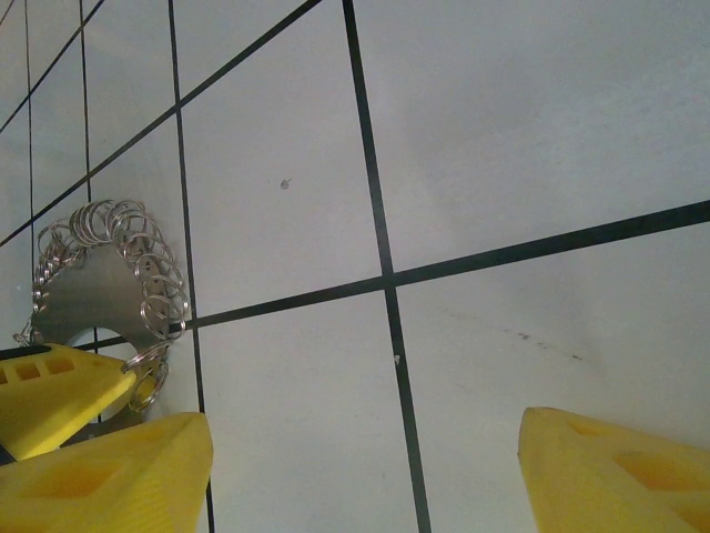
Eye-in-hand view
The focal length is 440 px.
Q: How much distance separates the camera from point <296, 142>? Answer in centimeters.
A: approximately 15.2 cm
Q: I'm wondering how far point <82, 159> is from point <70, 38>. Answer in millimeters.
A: approximately 90 mm
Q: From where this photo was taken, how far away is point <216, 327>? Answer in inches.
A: approximately 6.9 in
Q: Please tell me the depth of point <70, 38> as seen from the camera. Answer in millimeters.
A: approximately 286 mm
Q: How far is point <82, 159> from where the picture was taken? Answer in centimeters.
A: approximately 26.6 cm
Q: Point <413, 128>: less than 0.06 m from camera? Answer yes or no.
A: no
